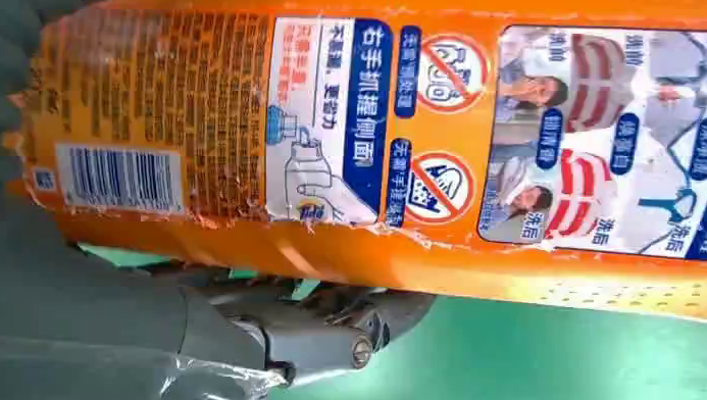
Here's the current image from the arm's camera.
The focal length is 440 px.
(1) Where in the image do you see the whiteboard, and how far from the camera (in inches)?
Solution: Not in the image
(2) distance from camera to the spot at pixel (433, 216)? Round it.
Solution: 4 inches
